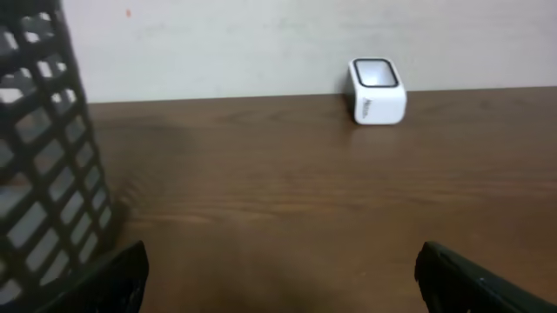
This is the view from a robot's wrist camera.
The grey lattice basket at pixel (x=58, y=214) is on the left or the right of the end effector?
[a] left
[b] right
a
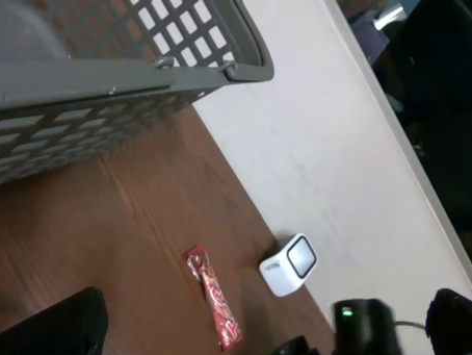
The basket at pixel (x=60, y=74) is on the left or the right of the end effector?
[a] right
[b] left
b
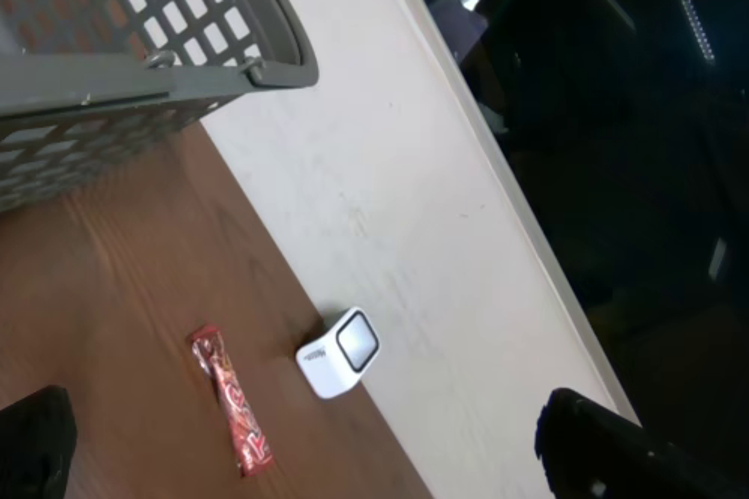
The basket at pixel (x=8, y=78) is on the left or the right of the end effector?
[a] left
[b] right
a
